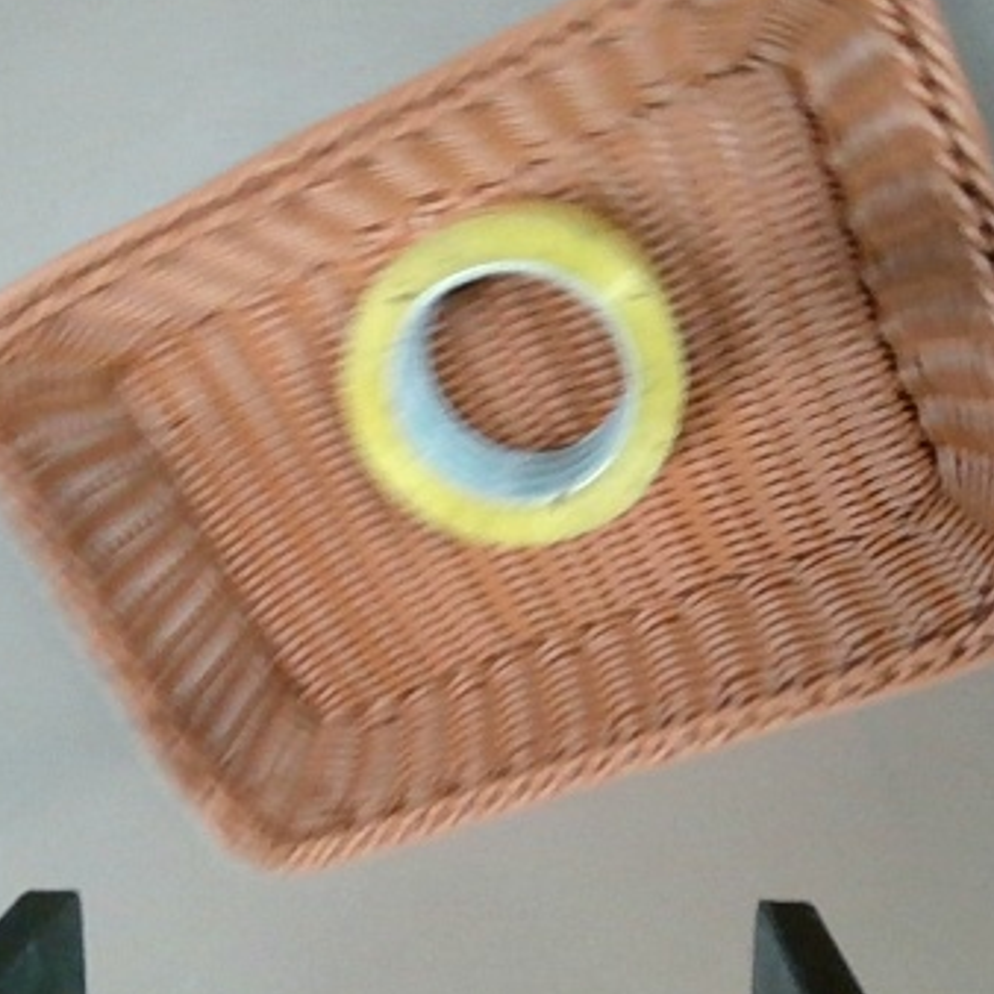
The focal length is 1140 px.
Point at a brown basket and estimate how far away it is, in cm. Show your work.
Position in the image: (869, 519)
Edge pixels: (395, 89), (680, 754)
Apparent size = √((680 - 395)² + (754 - 89)²) = 723 px
Physical size ≈ 24.8 cm
Depth = focal length × physical size / apparent size = 1140 × 24.8 / 723 = 39.1 cm
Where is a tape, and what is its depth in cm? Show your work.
Position in the image: (469, 486)
Edge pixels: (350, 433), (674, 325)
Apparent size = √((674 - 350)² + (433 - 325)²) = 342 px
Physical size ≈ 11.5 cm
Depth = focal length × physical size / apparent size = 1140 × 11.5 / 342 = 38.3 cm
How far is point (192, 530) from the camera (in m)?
0.47
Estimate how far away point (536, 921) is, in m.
0.52
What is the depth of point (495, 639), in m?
0.47
